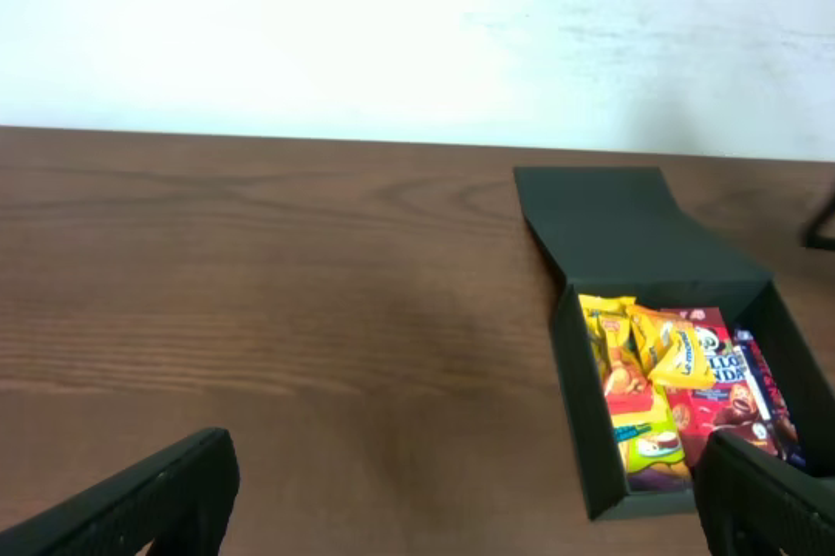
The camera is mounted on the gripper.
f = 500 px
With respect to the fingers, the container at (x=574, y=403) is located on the right.
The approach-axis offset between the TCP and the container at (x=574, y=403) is 274 mm.
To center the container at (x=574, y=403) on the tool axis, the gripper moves 97 mm to the right and 217 mm down.
